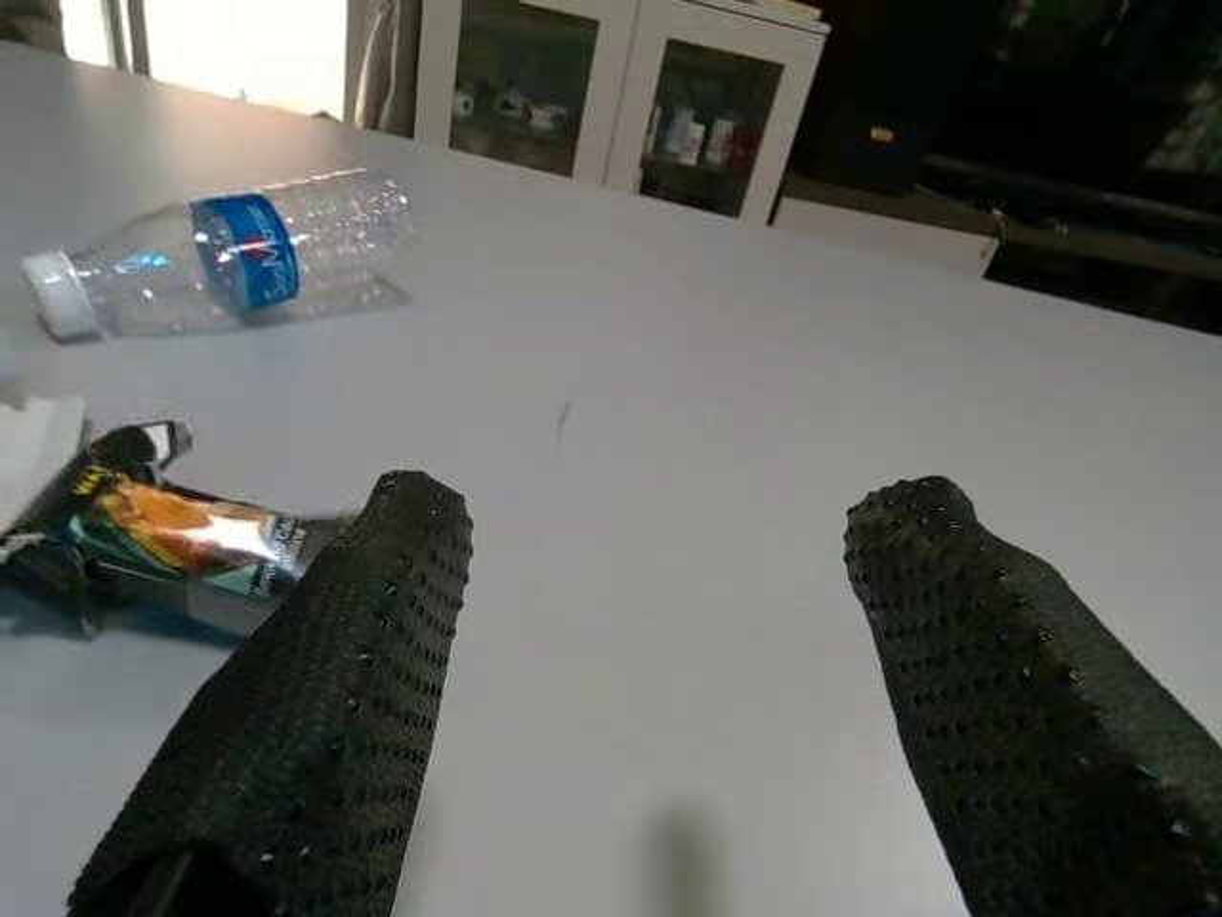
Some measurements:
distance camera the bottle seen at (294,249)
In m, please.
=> 0.328 m
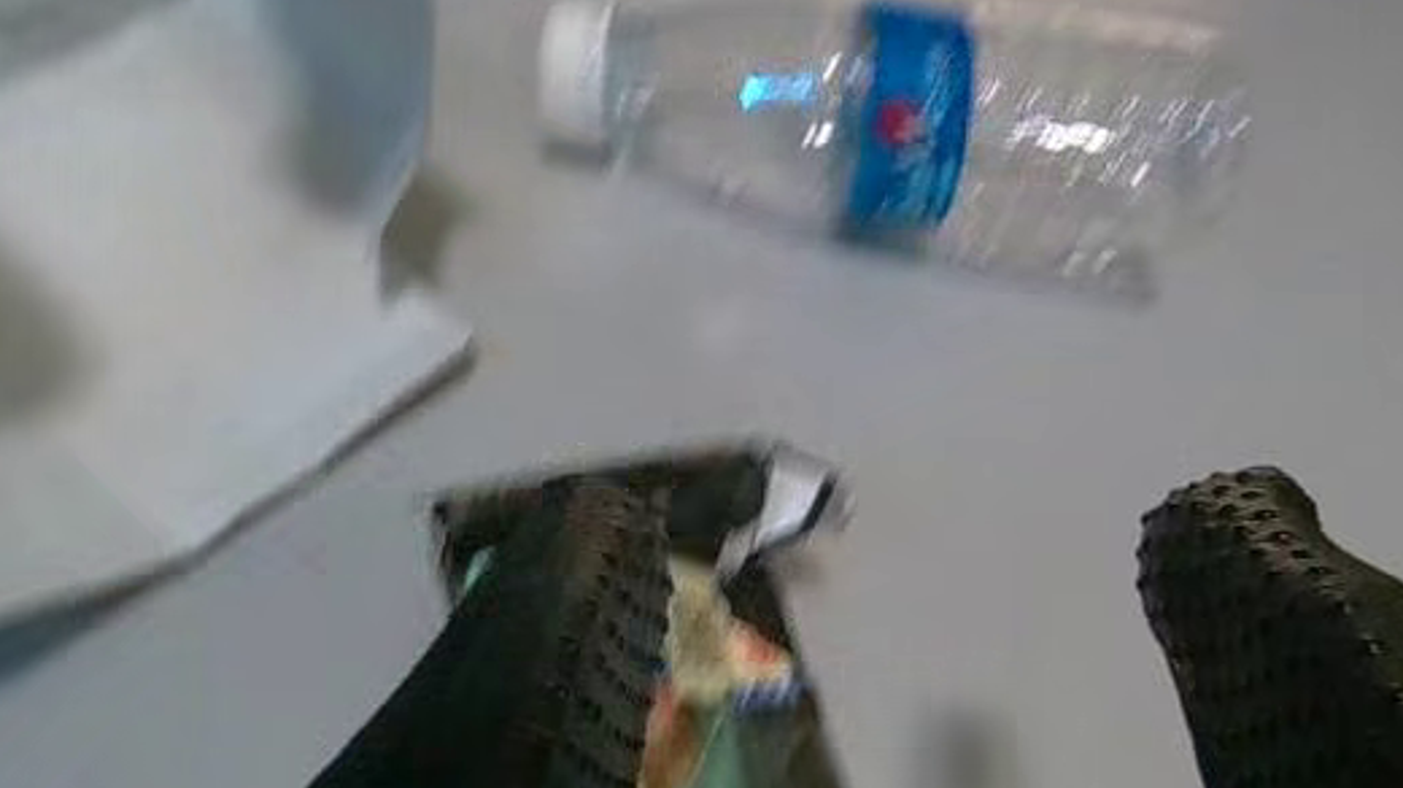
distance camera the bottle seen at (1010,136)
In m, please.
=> 0.244 m
